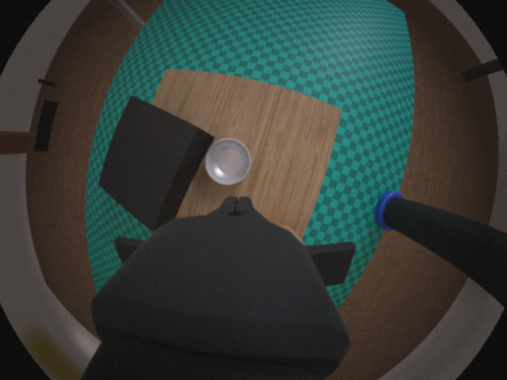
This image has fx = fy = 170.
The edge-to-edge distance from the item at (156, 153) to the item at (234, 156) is 0.3 inches.
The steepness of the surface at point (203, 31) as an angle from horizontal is 0 deg.
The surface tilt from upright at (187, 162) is 0 deg.
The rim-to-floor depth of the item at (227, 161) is 0.9 inches.
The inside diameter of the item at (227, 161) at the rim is 3.0 inches.
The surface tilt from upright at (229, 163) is 90 deg.
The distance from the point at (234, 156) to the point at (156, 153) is 5.4 inches.
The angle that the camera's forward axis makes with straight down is 8 deg.
